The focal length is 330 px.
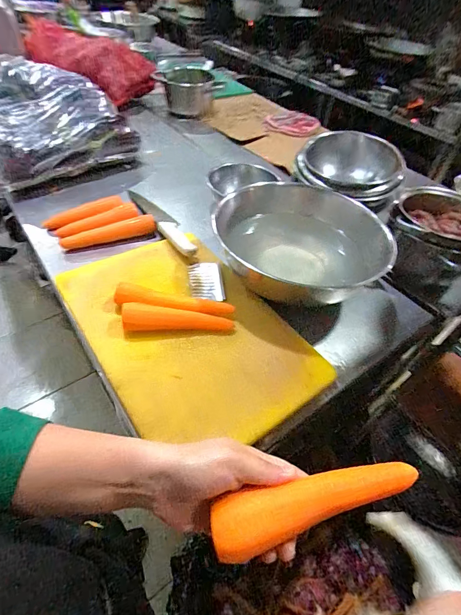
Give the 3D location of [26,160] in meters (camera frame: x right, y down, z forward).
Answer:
(-0.492, -0.356, 0.800)

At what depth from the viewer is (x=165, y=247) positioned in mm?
711

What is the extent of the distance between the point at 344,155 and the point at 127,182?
0.591 meters

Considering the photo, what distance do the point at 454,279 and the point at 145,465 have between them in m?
0.774

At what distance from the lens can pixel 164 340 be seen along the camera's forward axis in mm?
550

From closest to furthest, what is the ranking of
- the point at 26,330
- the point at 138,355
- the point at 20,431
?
the point at 20,431 < the point at 138,355 < the point at 26,330

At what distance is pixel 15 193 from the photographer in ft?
2.751

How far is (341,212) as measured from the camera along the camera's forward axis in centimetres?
71.9

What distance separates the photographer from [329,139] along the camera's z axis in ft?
2.704

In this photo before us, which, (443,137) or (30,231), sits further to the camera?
(443,137)

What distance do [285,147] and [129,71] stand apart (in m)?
0.666

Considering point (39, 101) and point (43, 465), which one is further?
point (39, 101)

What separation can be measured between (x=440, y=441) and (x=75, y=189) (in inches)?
48.06

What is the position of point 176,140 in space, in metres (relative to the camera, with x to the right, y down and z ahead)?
(-0.193, -0.594, 1.178)

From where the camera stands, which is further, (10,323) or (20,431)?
(10,323)

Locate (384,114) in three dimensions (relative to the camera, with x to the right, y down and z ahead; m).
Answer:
(1.119, -1.399, 2.400)

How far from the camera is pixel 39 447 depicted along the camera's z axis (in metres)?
0.280

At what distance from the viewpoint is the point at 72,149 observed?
864mm

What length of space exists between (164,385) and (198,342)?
96mm

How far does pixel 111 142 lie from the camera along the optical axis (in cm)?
91.6

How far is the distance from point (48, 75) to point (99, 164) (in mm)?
266

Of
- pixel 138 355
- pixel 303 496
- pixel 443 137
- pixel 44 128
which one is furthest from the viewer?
pixel 443 137

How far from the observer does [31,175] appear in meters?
0.827
